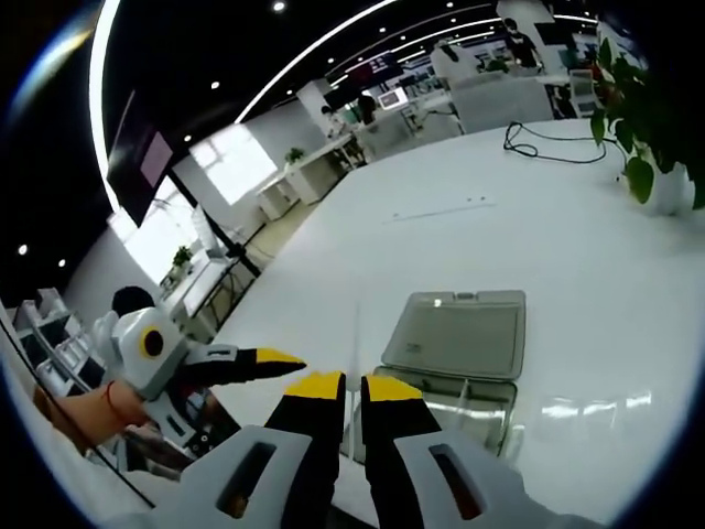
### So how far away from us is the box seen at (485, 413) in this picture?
The camera is 7.2 in from the box seen at (485, 413).

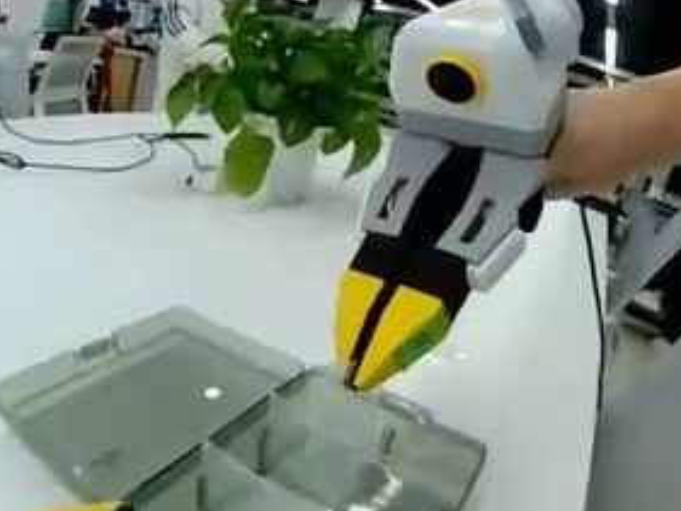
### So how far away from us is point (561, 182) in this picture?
The camera is 9.8 in from point (561, 182).

